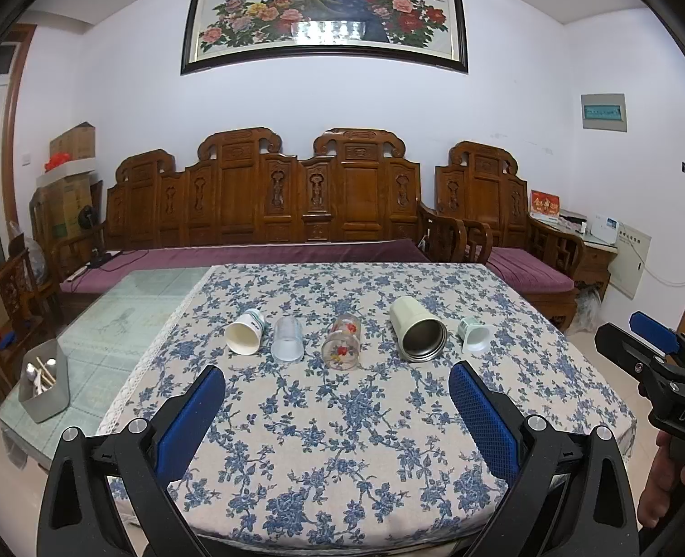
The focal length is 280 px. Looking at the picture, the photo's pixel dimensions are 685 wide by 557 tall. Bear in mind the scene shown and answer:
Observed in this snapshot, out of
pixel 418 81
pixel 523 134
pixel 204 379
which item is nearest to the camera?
pixel 204 379

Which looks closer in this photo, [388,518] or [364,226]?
[388,518]

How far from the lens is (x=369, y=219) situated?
155.0 cm

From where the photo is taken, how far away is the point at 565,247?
3.961 feet

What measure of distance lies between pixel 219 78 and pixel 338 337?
1717 mm

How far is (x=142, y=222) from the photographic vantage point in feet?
4.79

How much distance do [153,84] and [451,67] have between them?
194.9cm

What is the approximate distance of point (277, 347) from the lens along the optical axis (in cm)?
48.2

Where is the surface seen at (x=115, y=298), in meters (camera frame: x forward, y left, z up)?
(0.673, 0.727, -0.058)

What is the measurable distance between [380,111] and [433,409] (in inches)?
61.86

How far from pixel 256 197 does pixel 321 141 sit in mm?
487

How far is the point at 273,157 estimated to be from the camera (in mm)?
1455

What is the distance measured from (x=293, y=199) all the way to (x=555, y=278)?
146.8 cm

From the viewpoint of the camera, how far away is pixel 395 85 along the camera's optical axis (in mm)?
1351

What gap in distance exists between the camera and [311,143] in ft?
4.83

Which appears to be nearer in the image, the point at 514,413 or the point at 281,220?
the point at 514,413

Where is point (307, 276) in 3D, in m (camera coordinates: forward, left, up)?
(0.830, 0.105, 0.006)

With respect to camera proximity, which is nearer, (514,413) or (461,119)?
(514,413)

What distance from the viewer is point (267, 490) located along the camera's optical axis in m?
0.26

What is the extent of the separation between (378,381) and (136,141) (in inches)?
80.39

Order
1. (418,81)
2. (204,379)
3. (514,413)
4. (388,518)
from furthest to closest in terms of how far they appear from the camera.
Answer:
(418,81), (388,518), (204,379), (514,413)

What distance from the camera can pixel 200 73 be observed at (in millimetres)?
1225

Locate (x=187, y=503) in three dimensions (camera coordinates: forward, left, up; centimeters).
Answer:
(21.5, 18.8, -27.3)
